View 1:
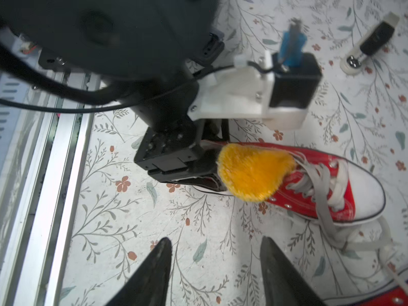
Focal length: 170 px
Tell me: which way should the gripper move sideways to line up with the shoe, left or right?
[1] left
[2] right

2

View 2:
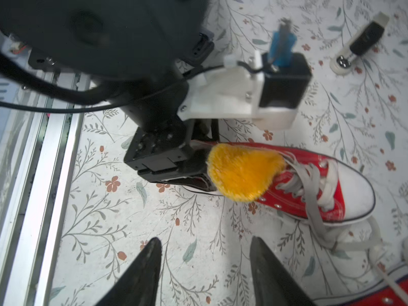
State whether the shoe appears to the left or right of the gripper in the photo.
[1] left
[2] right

2

